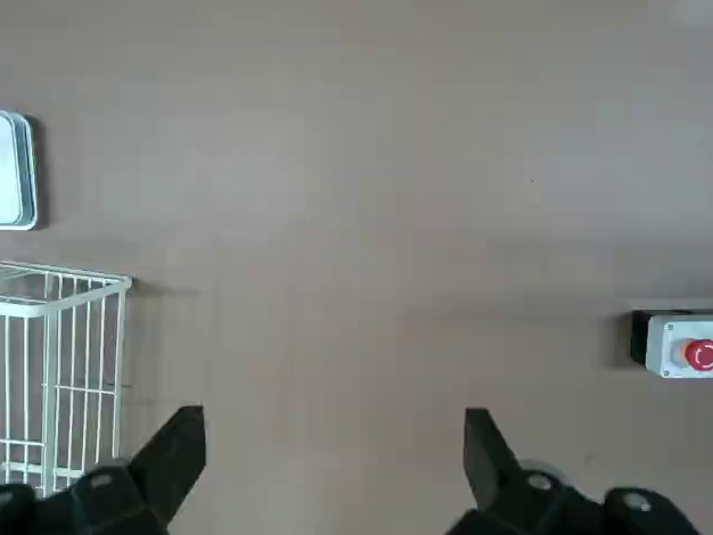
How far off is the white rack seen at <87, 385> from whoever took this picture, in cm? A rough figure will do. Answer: 62 centimetres
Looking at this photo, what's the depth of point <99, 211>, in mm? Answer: 590 millimetres
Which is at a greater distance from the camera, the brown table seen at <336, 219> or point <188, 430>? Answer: The brown table seen at <336, 219>
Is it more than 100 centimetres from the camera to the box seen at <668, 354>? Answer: No
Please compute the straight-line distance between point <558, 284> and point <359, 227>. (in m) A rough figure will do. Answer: 0.28 metres
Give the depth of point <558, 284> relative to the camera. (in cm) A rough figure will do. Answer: 59 centimetres
